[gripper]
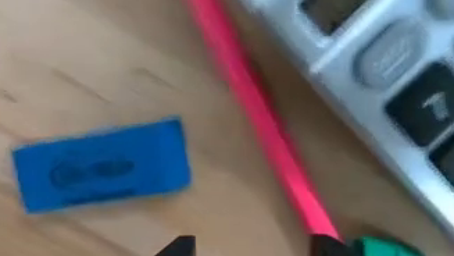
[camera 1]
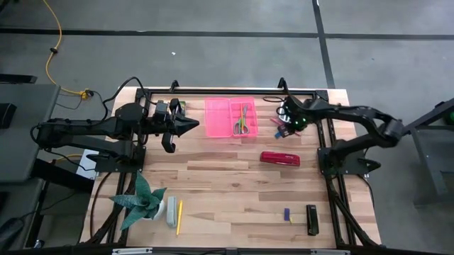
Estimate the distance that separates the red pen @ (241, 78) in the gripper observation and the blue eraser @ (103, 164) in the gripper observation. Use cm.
4.9 cm
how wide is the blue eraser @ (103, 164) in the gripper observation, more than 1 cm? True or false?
True
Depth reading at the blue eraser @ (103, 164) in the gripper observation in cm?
13.6 cm
